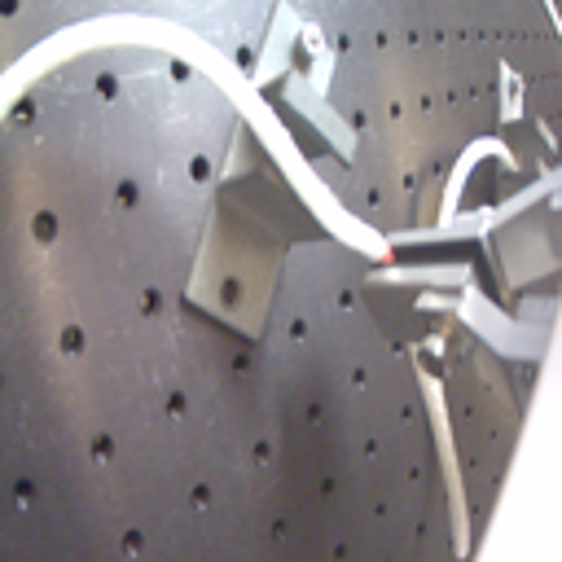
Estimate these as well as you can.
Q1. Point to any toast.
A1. not in the image

